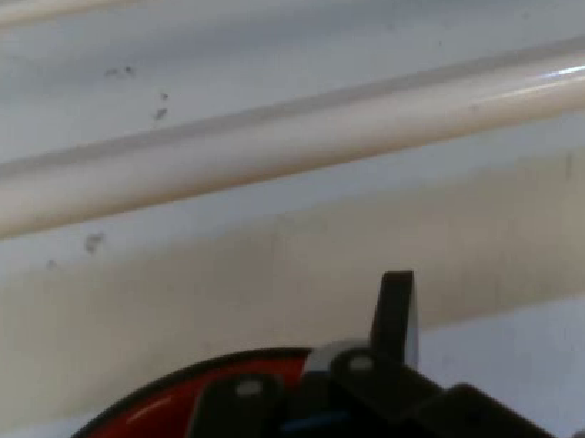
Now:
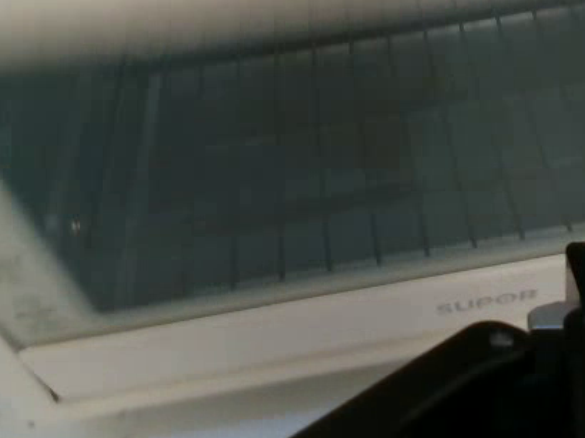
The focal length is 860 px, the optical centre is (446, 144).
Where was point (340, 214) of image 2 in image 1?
out of view
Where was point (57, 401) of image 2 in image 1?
out of view
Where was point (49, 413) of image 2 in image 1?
out of view
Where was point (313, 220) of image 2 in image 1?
out of view
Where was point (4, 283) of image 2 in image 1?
out of view
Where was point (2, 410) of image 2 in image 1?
out of view
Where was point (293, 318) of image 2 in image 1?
out of view
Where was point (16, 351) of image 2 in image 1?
out of view
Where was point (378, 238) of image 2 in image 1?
out of view
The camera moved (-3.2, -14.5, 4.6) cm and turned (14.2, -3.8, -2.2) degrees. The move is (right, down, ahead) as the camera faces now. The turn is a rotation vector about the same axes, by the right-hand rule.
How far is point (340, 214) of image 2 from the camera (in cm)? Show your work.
Same point in image 1: out of view, so can't triangulate
Depth by eye ≈ 42.1 cm
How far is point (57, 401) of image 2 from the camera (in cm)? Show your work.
Same point in image 1: out of view, so can't triangulate
Depth by eye ≈ 38.3 cm
